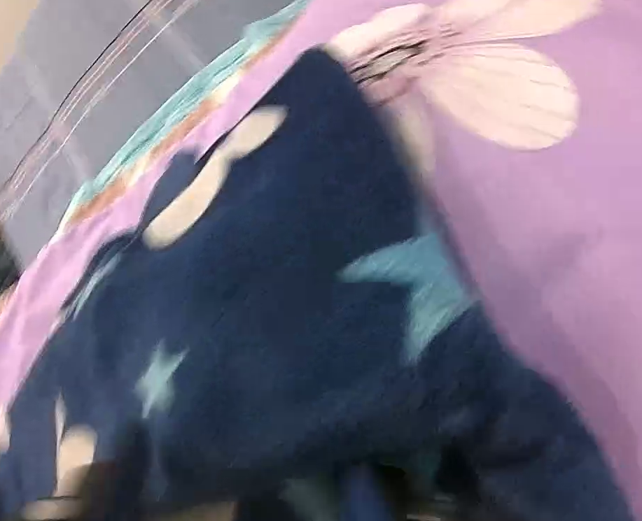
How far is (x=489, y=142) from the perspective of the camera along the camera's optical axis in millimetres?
141

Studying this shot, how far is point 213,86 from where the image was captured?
0.640 meters

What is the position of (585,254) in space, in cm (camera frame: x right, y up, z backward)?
(7.3, 0.4, -10.2)

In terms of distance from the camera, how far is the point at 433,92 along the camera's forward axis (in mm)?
173

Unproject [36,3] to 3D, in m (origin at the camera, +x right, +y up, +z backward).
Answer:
(-0.599, 0.630, -0.700)

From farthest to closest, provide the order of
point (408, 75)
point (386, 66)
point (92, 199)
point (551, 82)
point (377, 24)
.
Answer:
point (92, 199), point (377, 24), point (386, 66), point (408, 75), point (551, 82)

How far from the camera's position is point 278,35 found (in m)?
0.582

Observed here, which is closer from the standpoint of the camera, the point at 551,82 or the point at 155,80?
the point at 551,82

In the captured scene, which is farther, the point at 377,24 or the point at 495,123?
the point at 377,24

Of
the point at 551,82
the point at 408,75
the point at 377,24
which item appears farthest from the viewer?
the point at 377,24

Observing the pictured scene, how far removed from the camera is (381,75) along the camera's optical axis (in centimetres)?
22.0

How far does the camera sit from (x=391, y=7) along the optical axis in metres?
0.320

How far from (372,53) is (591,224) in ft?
0.671

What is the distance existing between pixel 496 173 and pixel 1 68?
3.706 feet

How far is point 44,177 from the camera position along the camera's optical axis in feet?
2.536

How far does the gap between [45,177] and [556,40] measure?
926 mm

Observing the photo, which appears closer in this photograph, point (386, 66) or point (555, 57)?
point (555, 57)

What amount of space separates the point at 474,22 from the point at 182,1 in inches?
25.98

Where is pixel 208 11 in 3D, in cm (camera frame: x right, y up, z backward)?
(-17.4, 45.3, -66.0)

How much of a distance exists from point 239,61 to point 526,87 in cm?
58.4

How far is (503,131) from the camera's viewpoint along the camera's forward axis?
0.457 ft

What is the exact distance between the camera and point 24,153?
0.784 meters

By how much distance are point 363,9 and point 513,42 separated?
227mm
